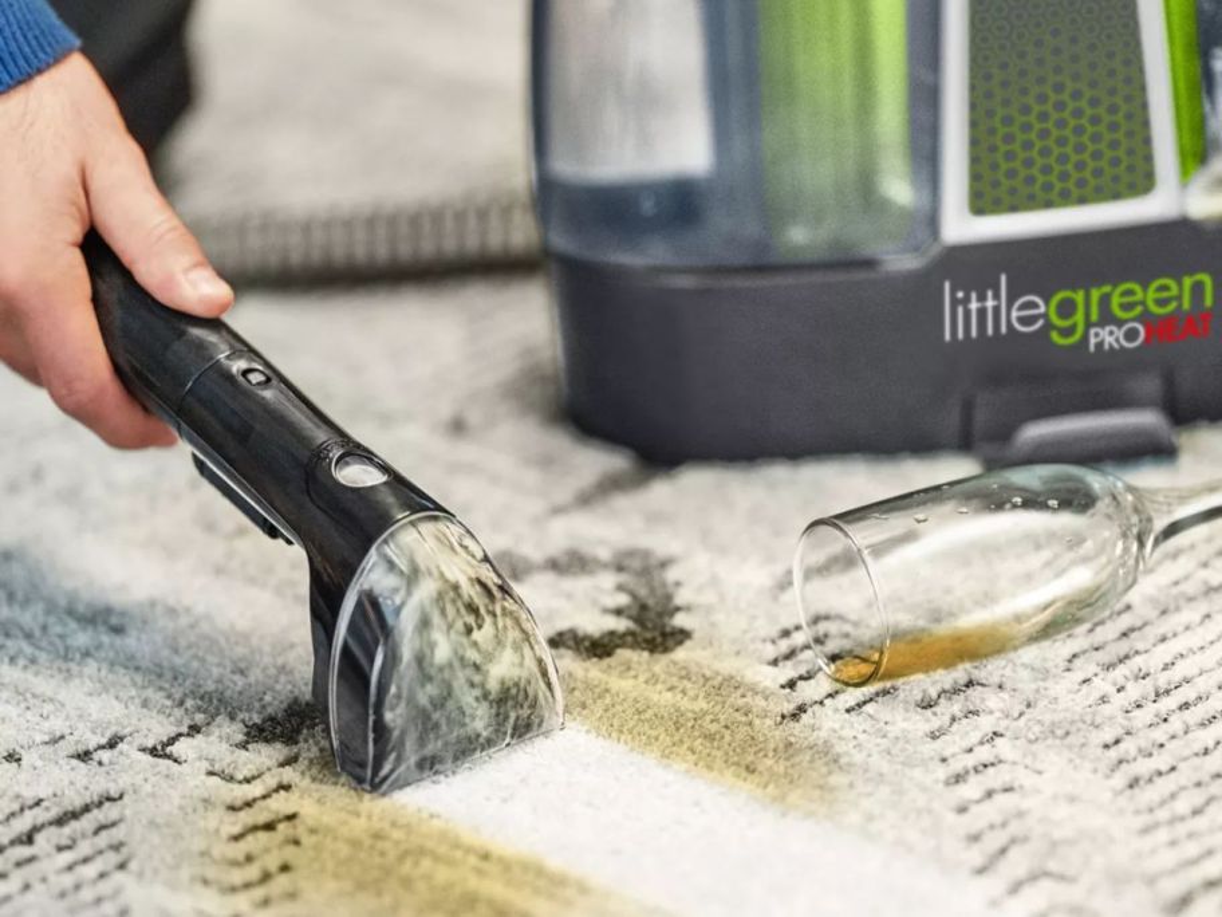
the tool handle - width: 46 millimeters.
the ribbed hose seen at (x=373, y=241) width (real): 42 millimeters.
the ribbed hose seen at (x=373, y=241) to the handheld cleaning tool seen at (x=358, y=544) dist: 612 millimeters.
